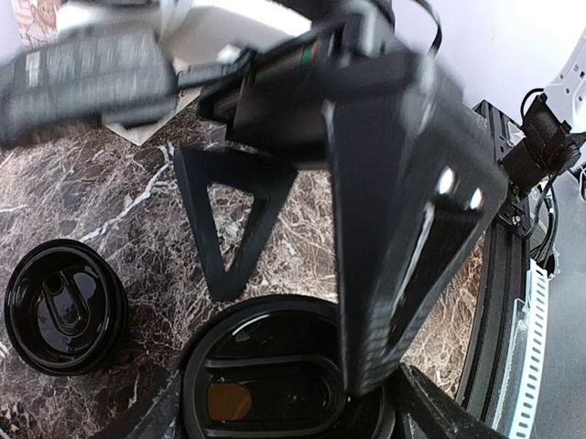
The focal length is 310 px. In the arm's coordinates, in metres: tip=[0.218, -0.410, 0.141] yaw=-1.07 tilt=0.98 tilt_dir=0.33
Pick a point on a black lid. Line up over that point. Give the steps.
Black lid: pixel (66, 308)
Where the gripper would land: (290, 387)
Gap right in the picture ≈ -0.130 m
Gap up in the picture ≈ 0.037 m
Picture right, in the arm's axes = (cos(yaw), sin(yaw)) = (cos(-1.07), sin(-1.07)) = (0.480, -0.877)
Picture up, in the arm's axes = (-sin(yaw), cos(yaw)) = (0.877, 0.480)
Move = gap right * picture right + gap up * picture up = -0.130 * (0.480, -0.877) + 0.037 * (0.877, 0.480) = (-0.030, 0.132) m
Goal = tip + move = (0.218, -0.410) + (-0.030, 0.132) = (0.188, -0.278) m
Length of the move = sqrt((-0.030)^2 + 0.132^2) = 0.135 m
Lined up already (within 0.02 m)? 0.135 >= 0.02, so no
